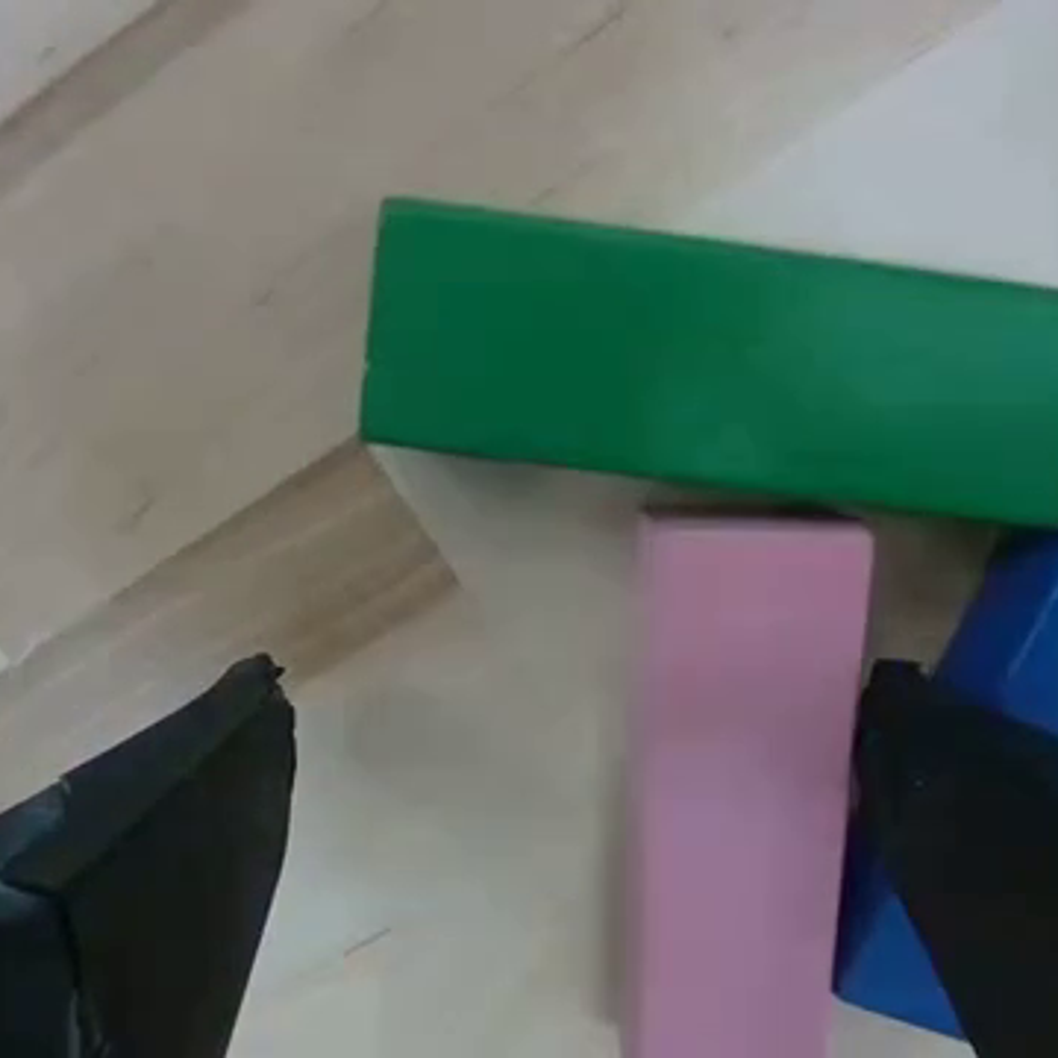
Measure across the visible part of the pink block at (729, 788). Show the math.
Actual span ≈ 2.3 cm
Edge pixels: (633, 784), (845, 794)
Span in pixels = √((845 − 633)² + (794 − 784)²) = 212 px
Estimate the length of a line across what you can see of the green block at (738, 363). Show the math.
Actual span ≈ 2.4 cm
Edge pixels: (722, 486), (754, 247)
Span in pixels = √((754 − 722)² + (486 − 247)²) = 241 px
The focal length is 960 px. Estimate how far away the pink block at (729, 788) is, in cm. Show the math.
Depth = focal length × actual span ÷ span in pixels = 960 × 2.3 ÷ 212 = 10.4 cm
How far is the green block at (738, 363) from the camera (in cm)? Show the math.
Depth = focal length × actual span ÷ span in pixels = 960 × 2.4 ÷ 241 = 9.6 cm
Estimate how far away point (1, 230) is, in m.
0.10
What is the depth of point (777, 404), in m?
0.10
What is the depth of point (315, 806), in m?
0.12
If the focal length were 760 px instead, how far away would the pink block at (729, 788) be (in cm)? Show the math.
Depth = focal length × actual span ÷ span in pixels = 760 × 2.3 ÷ 212 = 8.2 cm
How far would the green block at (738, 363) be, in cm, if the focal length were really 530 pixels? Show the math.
Depth = focal length × actual span ÷ span in pixels = 530 × 2.4 ÷ 241 = 5.3 cm
